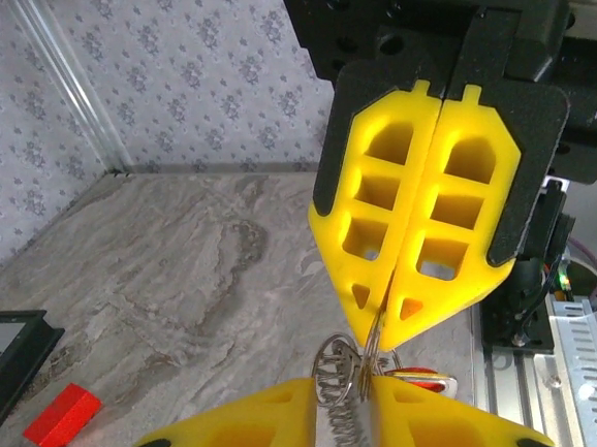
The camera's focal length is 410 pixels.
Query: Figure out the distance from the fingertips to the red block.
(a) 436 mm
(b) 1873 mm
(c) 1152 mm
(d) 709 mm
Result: a
